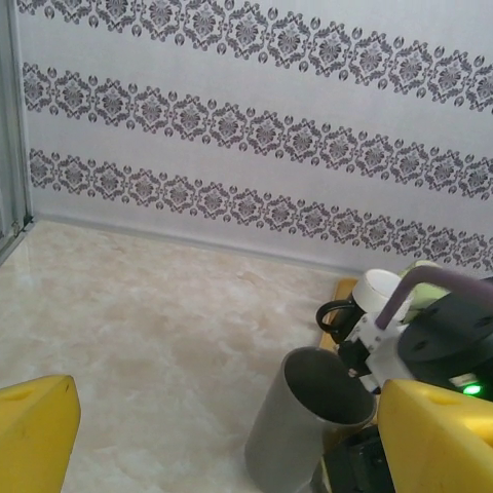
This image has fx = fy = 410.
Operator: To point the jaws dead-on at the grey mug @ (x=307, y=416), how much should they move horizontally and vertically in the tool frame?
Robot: 5.8 centimeters right; 16.8 centimeters down
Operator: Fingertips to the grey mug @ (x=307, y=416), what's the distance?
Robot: Approximately 22.9 centimeters
